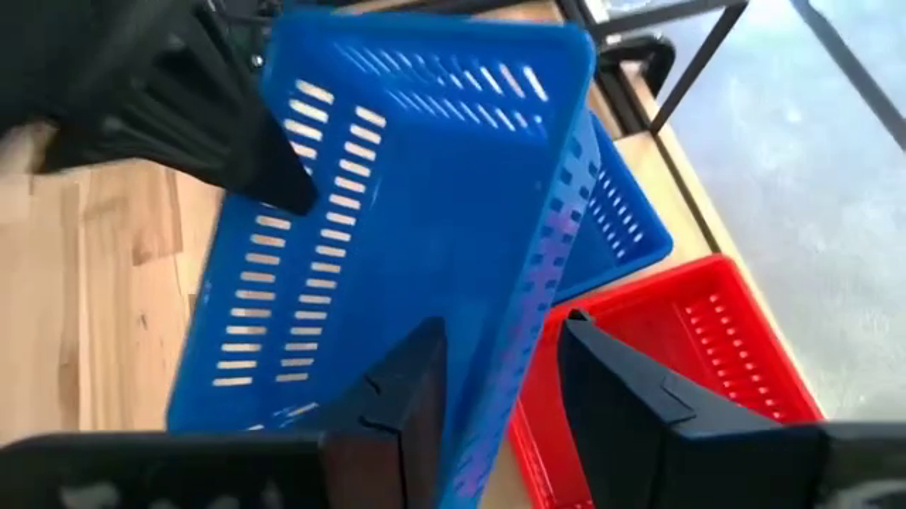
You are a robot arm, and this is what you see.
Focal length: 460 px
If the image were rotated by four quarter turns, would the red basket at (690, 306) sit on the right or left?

right

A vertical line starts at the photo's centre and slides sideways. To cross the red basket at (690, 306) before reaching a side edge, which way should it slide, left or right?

right

